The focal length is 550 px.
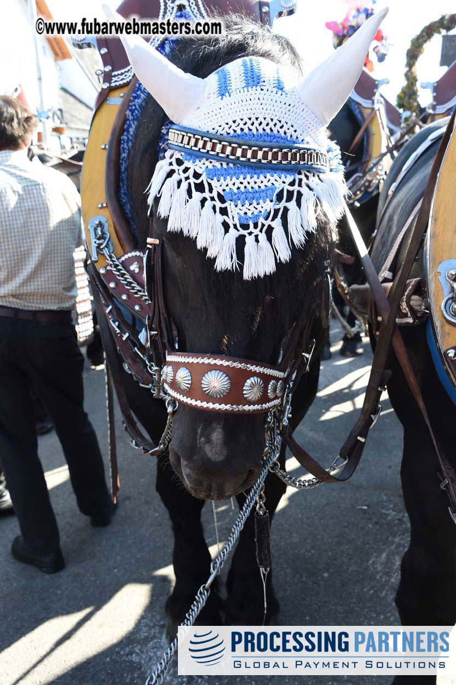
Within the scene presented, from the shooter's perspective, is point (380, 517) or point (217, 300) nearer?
point (217, 300)

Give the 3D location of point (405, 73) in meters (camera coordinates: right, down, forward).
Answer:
(1.90, -2.88, 5.91)

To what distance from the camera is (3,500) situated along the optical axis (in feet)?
10.4

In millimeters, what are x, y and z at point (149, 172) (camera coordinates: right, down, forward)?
(-253, -549, 1783)

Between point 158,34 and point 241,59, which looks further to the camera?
point 158,34

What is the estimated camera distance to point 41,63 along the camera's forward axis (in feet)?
17.7

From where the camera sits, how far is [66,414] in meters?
2.81

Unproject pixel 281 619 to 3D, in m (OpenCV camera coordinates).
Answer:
(0.23, 1.17, 2.33)

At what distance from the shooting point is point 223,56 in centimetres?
165

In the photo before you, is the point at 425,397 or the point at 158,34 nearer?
the point at 425,397

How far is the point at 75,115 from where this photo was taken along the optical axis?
14.9 m

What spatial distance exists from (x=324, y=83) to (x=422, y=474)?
1094 mm

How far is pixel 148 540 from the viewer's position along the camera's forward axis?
2.89 m

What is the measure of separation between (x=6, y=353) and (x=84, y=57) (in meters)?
15.4

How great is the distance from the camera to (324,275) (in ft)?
4.94

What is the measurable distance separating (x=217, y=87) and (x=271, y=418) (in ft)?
2.88

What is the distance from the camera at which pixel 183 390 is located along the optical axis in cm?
139

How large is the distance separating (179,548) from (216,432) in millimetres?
1135

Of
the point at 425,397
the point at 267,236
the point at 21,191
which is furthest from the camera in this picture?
the point at 21,191

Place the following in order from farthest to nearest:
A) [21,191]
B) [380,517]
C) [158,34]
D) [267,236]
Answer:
[380,517] > [21,191] > [158,34] > [267,236]

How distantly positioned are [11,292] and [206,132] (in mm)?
1511

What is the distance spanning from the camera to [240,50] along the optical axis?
1666mm

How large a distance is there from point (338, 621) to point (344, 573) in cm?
29
